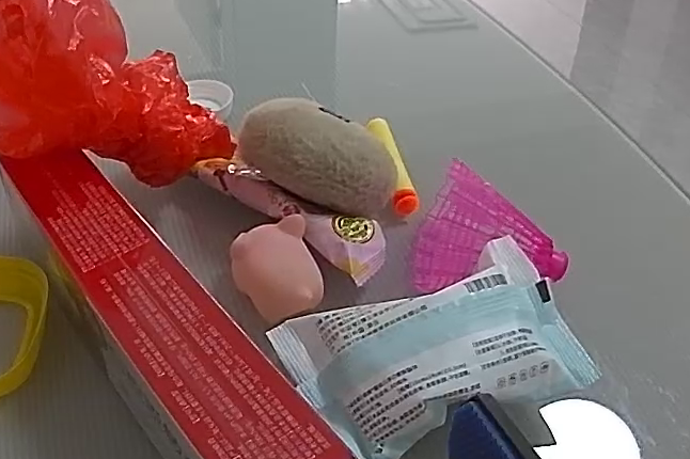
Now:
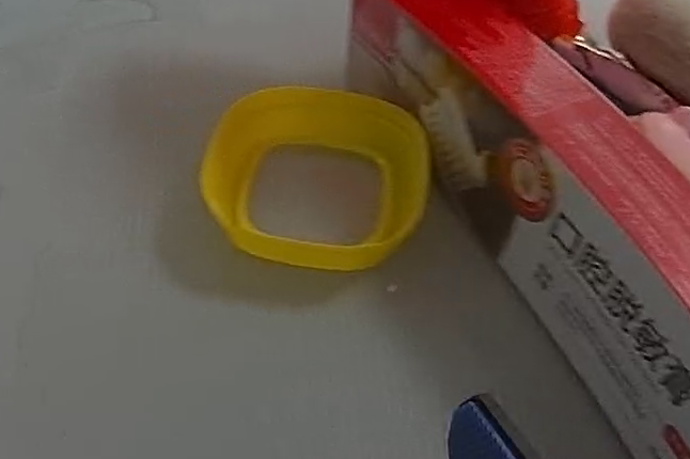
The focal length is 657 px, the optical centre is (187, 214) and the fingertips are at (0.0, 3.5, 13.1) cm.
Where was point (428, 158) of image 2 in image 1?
[48, 303]
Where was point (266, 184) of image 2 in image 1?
out of view
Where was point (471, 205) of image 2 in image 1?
[86, 334]
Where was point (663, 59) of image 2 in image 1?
[278, 173]
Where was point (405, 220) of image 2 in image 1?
[30, 355]
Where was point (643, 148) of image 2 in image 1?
[178, 282]
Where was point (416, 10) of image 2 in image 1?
[23, 188]
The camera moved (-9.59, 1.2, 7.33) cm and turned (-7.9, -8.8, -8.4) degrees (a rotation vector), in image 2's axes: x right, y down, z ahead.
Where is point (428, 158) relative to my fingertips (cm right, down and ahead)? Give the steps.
Match in image 1: (48, 303)
Lens distortion: small
With the camera's turn undone = (48, 303) rotated by (7.9, 8.8, 8.4) degrees = (147, 198)
Disparity in x = 147 - 428 = -281 px
Pixels from centre = 147 - 187 = -40 px
Depth = (focal length * move right - pixels from centre * move ahead) / disparity = (657 * (-9.59) - (-40) * 7.33) / (-281) = (-6300.63 - (-293.2)) / (-281) = -6007.43 / (-281) = 21.4 cm
Right of the camera: about 8.3 cm
Down from the camera: about -1.9 cm
From the fingertips = (right, down, depth) - fingertips = (8.3, -1.9, 21.4) - (0.0, 3.5, 13.1) = (8.3, -5.4, 8.3) cm
Is that point where the fingertips would close? no
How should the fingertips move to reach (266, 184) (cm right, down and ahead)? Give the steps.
Match in image 1: out of view, so can't triangulate
Depth by eye: about 22.7 cm
Right of the camera = (x - centre x) * depth / focal length = (266 - 187) * 22.7 / 657 = 2.7 cm
Down from the camera = (y - centre y) * depth / focal length = (184 - 214) * 22.7 / 657 = -1.0 cm
From the fingertips = (right, down, depth) - fingertips = (2.7, -1.0, 22.7) - (0.0, 3.5, 13.1) = (2.7, -4.5, 9.6) cm
Is that point where the fingertips would close? no
